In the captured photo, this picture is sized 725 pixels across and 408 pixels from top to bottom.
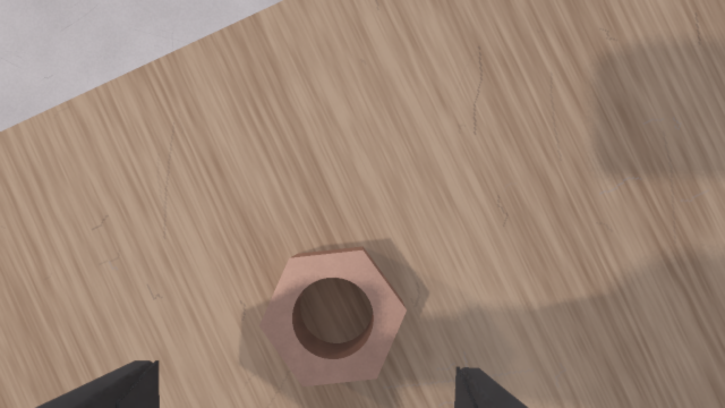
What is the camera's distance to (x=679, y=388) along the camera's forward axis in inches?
7.10

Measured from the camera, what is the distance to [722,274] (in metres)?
0.181

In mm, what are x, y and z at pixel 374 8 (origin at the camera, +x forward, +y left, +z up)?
(184, -4, 67)

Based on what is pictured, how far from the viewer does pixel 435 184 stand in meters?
0.182

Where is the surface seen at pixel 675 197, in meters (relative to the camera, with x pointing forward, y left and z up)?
(0.182, -0.106, 0.002)

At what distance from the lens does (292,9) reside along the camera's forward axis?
0.184 metres

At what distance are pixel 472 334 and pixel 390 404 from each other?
36 millimetres

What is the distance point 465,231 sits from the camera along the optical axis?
18.2cm

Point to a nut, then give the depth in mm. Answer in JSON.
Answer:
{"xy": [316, 351], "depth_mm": 165}

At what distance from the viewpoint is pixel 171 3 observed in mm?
185

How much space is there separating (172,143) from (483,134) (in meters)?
0.105

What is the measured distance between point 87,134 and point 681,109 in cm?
20.1

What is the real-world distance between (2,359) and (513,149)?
0.186 m

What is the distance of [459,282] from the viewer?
182 mm

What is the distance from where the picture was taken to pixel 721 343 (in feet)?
0.593
